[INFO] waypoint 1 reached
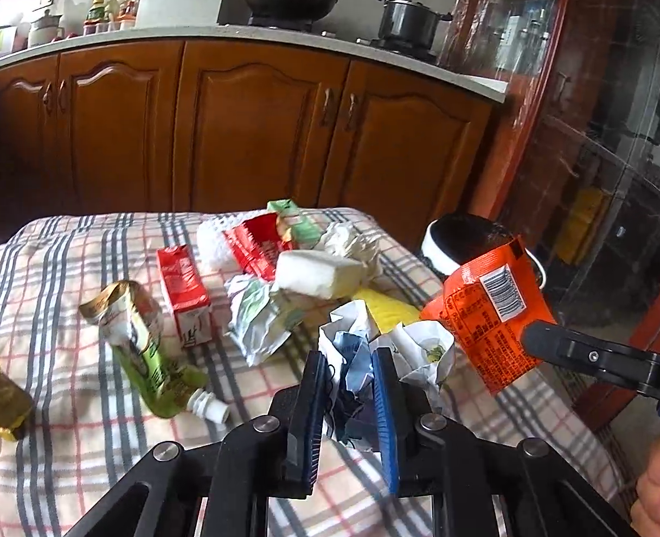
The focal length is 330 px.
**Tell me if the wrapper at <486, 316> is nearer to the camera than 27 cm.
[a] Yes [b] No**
[a]

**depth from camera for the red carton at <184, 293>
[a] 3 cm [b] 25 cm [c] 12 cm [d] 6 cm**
[b]

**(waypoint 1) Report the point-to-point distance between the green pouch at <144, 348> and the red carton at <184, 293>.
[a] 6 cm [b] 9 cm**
[a]

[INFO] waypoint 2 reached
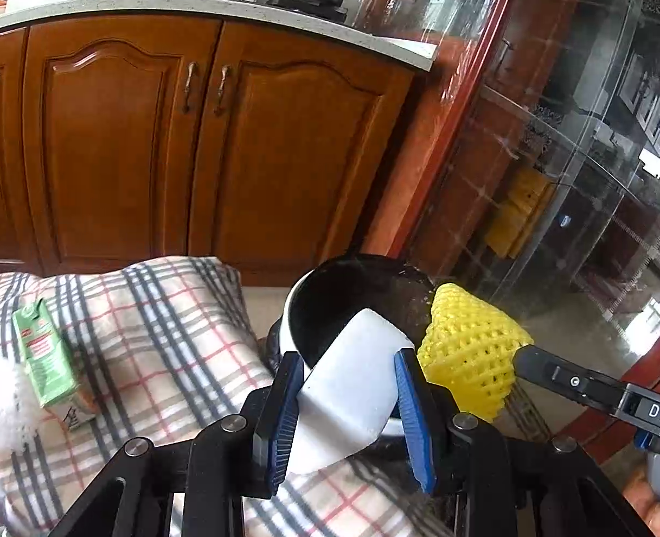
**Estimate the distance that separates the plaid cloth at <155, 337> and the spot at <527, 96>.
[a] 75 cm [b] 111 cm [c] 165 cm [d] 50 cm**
[a]

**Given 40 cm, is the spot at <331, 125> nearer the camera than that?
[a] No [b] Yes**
[a]

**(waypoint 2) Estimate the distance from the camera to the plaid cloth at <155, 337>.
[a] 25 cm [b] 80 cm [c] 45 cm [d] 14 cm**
[a]

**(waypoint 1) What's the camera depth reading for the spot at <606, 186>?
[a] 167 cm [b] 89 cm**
[b]

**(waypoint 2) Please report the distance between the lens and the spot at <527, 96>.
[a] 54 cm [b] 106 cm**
[a]

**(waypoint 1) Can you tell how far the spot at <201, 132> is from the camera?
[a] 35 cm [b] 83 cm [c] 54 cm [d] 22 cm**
[b]

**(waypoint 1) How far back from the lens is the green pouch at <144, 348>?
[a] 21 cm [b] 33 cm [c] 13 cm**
[a]

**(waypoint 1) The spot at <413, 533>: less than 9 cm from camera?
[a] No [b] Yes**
[a]

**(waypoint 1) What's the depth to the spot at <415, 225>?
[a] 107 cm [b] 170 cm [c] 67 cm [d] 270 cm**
[a]

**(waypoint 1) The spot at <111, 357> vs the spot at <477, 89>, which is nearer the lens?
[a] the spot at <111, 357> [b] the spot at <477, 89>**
[a]

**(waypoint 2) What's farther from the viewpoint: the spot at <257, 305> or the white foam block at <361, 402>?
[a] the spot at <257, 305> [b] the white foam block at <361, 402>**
[a]

